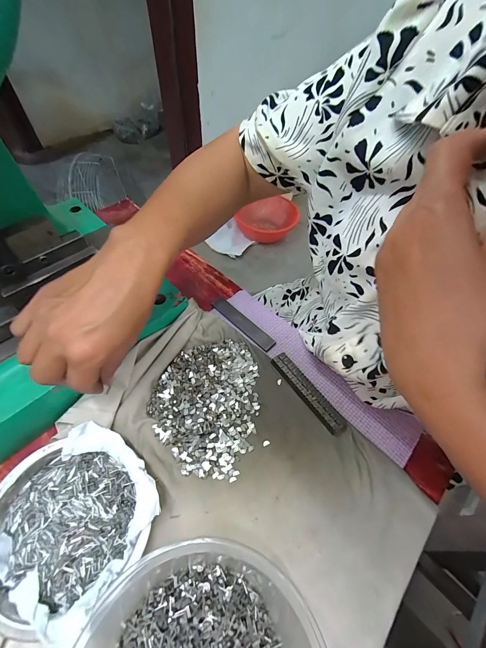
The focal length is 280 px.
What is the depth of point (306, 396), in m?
0.291
